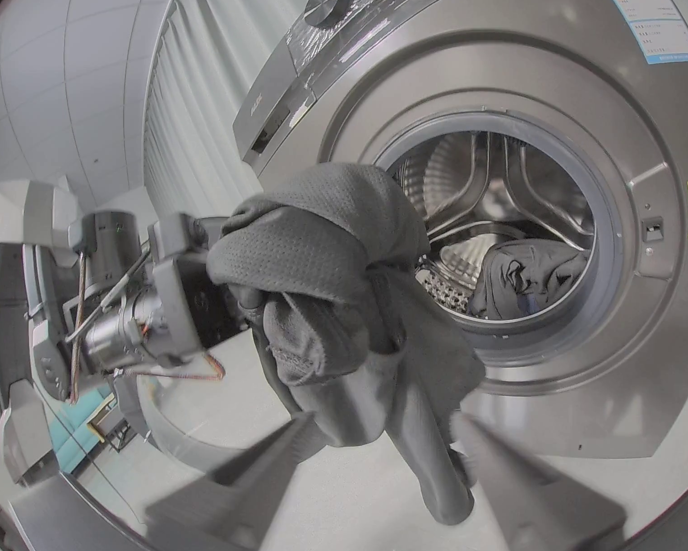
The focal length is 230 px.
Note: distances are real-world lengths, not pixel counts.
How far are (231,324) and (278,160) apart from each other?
29.7 cm

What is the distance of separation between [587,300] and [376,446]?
0.64 m

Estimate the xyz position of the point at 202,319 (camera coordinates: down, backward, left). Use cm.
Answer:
(2.1, -11.2, 7.4)

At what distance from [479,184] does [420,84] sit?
318mm

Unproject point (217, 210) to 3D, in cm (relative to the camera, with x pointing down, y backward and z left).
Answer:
(-51.1, -173.5, 99.7)

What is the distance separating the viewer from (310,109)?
264 mm

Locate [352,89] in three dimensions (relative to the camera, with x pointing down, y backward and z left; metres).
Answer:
(-0.203, -0.219, -0.003)

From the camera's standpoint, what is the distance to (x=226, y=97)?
105.6cm

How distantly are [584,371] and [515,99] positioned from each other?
0.32 meters

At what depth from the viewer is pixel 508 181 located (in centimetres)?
37.5

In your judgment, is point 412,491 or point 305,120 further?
point 412,491

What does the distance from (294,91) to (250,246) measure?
28.5 cm

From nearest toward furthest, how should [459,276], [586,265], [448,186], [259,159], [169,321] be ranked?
[169,321], [586,265], [259,159], [448,186], [459,276]

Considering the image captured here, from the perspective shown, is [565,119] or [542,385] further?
[542,385]

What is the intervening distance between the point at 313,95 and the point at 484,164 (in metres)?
0.35

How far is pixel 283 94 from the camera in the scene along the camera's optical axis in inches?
10.44

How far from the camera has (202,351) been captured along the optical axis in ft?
0.34

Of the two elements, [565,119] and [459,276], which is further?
[459,276]

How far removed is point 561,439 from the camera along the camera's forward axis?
23.8 centimetres

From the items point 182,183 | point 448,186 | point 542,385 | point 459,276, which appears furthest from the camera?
point 182,183

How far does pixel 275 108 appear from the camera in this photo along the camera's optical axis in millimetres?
287

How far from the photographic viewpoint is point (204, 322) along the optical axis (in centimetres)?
11.4

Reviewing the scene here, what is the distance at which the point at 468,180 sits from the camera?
1.420ft
